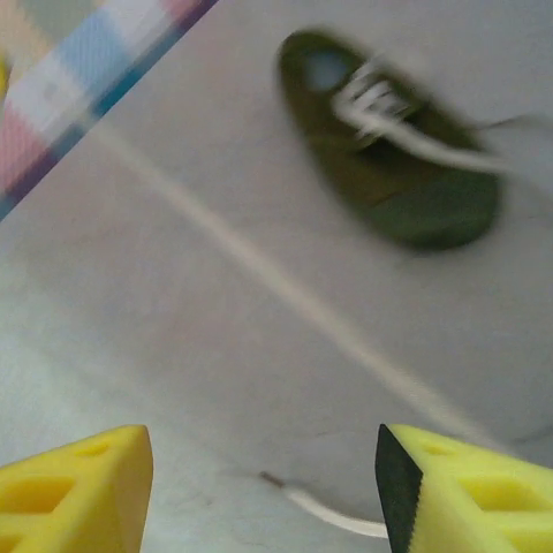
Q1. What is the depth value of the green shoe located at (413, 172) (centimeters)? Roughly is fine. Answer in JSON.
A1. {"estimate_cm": 30}

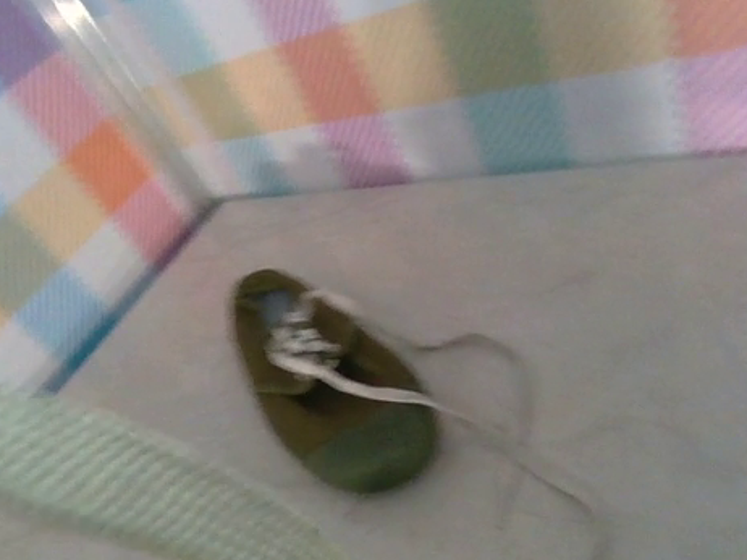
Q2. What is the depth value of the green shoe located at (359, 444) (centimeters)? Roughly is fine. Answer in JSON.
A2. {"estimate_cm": 39}

